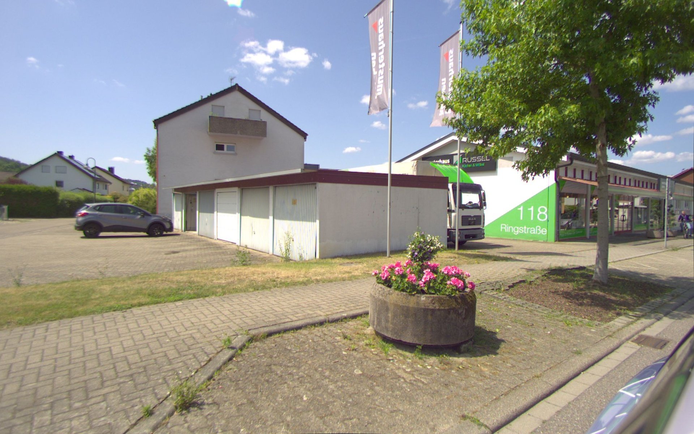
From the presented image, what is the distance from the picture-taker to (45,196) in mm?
34051

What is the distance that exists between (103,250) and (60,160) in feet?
246

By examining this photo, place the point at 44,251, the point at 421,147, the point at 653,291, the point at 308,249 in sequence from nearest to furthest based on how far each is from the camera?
the point at 653,291 → the point at 308,249 → the point at 44,251 → the point at 421,147

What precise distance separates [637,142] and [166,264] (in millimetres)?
10972

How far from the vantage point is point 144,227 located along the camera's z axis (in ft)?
56.7

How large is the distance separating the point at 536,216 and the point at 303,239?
14.6 m

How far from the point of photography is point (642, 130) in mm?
7664

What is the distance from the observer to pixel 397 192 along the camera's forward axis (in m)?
11.1

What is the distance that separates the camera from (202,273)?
678 centimetres

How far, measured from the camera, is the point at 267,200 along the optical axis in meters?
11.9

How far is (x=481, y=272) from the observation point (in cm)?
763

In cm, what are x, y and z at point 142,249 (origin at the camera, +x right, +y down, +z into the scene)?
(-699, 121, 1253)

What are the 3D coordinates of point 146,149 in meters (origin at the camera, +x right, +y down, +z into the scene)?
(-29.71, -9.20, 54.29)

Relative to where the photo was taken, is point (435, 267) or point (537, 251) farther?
point (537, 251)

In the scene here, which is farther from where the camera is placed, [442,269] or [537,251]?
[537,251]

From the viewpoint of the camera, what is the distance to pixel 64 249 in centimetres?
1178

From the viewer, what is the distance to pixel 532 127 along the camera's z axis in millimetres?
5661

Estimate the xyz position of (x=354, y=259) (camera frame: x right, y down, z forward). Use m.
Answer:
(0.29, 1.10, 8.84)

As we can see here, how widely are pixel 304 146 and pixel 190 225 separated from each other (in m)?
12.7

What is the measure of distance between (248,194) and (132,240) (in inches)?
244

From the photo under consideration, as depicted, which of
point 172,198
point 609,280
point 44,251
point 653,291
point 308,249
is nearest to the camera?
point 653,291

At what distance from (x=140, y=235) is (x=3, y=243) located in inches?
215
